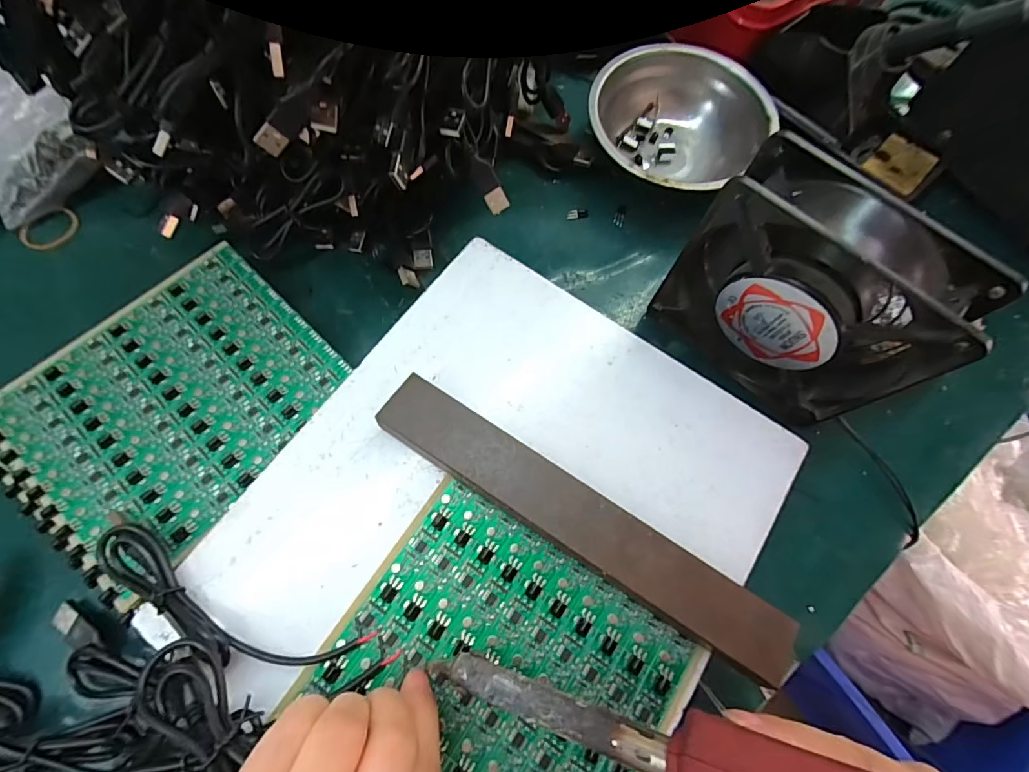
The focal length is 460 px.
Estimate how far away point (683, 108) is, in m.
0.31
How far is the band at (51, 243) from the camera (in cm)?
30.7
